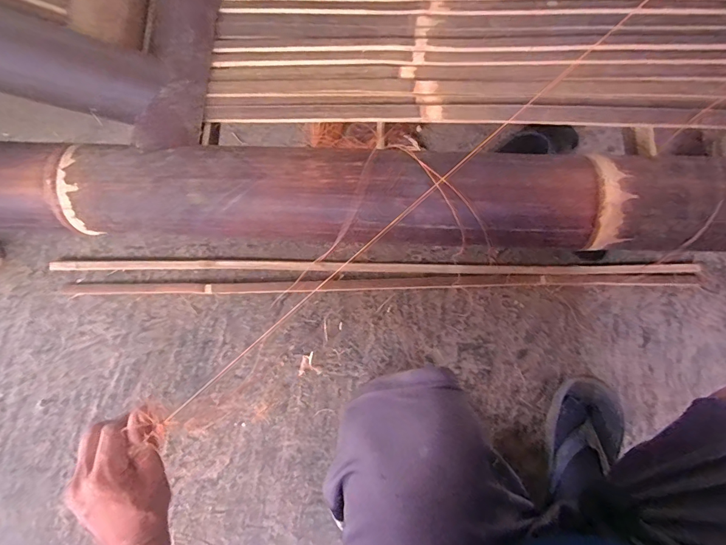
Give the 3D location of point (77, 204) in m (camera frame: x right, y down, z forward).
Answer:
(-0.233, -0.056, 0.329)

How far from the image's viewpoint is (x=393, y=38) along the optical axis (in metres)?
0.369

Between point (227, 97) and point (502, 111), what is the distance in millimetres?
244

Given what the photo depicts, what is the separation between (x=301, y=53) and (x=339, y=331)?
1.468 feet

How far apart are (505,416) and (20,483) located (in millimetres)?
786

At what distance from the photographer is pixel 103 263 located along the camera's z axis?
701mm

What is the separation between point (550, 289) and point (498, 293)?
0.314 ft

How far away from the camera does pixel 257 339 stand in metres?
0.689

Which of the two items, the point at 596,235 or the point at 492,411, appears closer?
the point at 596,235

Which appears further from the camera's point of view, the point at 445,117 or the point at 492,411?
the point at 492,411

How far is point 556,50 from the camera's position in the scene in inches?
14.33

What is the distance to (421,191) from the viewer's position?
1.032 feet

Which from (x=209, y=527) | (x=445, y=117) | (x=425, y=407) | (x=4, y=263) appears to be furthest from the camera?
(x=4, y=263)

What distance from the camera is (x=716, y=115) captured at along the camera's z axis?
0.342 m

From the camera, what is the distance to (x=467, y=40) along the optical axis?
1.202 ft

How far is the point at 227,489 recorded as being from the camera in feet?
2.103

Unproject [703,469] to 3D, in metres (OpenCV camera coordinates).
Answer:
(0.311, 0.180, 0.367)

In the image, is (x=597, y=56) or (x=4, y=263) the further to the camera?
(x=4, y=263)

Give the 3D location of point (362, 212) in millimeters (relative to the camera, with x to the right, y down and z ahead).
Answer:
(0, -48, 321)

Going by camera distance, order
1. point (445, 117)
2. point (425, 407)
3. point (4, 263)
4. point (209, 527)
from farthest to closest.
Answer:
point (4, 263) > point (209, 527) > point (445, 117) > point (425, 407)

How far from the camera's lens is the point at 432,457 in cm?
28.0

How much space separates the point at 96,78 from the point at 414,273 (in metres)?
0.522

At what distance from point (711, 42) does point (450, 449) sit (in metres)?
0.424
